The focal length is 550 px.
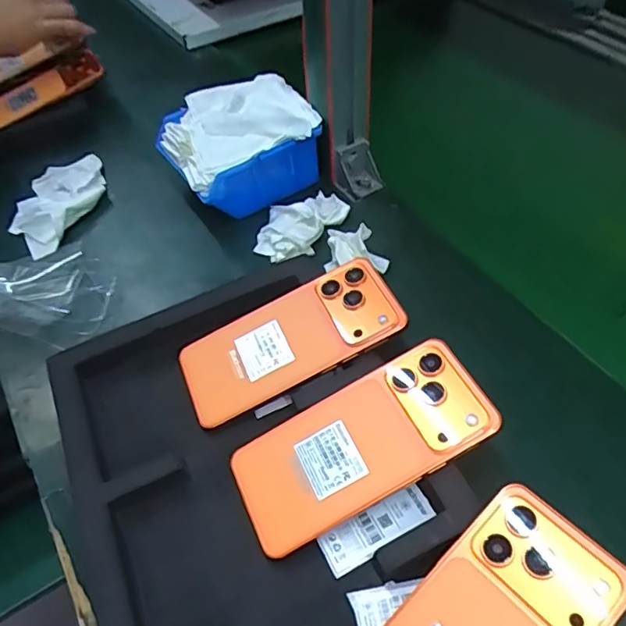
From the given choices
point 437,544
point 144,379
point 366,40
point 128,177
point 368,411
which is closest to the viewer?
point 437,544

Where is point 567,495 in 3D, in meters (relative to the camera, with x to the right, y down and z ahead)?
(0.159, 0.114, 0.345)

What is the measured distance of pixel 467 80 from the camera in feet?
2.332

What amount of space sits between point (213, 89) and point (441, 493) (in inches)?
16.61

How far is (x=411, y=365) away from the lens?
36.5cm

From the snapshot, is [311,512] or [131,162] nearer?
[311,512]

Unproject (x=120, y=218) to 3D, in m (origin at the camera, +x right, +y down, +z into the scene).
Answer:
(-0.196, -0.096, 0.560)

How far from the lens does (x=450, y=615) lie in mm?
286

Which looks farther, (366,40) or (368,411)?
(366,40)

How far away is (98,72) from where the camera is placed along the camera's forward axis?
2.075ft

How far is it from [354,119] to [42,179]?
32.3 cm

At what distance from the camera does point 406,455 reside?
33.7cm

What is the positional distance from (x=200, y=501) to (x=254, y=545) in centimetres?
4.5

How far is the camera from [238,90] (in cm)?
54.1

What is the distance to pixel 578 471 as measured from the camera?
1.152 ft

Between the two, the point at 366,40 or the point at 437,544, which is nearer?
the point at 437,544

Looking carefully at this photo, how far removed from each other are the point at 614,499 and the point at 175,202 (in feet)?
1.465

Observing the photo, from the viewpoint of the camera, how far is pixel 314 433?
14.30 inches

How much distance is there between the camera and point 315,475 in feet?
1.132

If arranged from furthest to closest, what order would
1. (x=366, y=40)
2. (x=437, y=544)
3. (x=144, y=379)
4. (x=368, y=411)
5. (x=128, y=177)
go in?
(x=128, y=177)
(x=366, y=40)
(x=144, y=379)
(x=368, y=411)
(x=437, y=544)

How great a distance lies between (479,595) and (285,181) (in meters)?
0.392

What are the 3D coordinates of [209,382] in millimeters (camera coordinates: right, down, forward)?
(-75, 51, 400)

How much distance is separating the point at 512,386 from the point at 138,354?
278 mm
